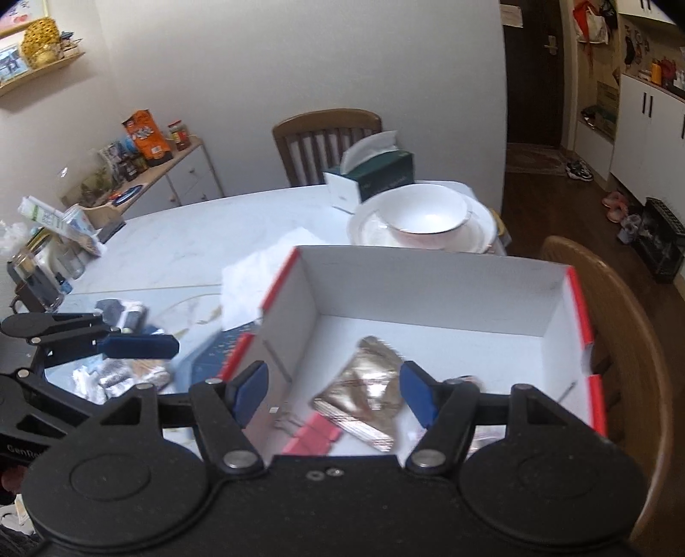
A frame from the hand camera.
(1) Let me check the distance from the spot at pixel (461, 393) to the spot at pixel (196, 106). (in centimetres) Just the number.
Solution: 148
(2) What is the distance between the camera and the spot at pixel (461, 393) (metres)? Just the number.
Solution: 0.09
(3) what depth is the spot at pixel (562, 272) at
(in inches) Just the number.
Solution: 9
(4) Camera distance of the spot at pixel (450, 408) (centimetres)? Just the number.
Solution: 8
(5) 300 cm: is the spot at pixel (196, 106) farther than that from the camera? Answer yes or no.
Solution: no
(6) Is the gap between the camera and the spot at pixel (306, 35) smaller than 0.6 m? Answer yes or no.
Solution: no
